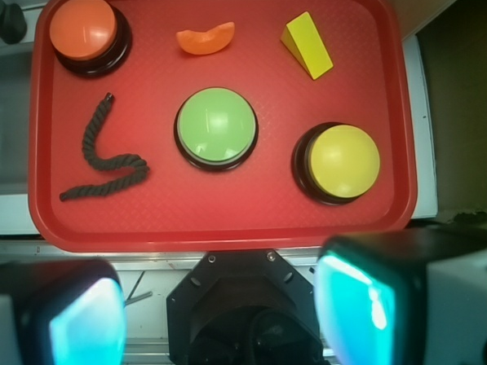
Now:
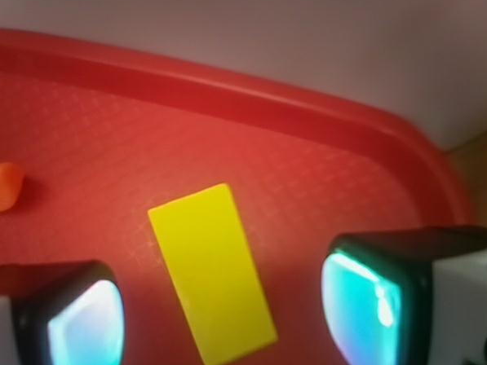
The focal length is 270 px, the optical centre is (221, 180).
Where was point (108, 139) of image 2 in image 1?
[253, 20]
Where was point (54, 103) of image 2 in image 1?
[222, 12]
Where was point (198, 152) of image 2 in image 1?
[290, 15]
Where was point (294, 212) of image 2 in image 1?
[334, 28]
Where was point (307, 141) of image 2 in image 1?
[330, 0]
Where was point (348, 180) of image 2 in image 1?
[350, 11]
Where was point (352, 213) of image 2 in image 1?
[355, 23]
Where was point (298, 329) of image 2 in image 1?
[347, 67]
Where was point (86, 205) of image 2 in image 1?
[256, 47]
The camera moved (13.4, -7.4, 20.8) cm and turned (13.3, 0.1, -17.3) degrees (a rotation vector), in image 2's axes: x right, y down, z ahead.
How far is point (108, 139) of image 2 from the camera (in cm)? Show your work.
In image 1: (253, 20)
Lens distortion: too large to triangulate
Depth ≈ 13.0 cm
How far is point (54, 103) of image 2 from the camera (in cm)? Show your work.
In image 1: (222, 12)
Lens distortion: too large to triangulate
Depth ≈ 13.4 cm
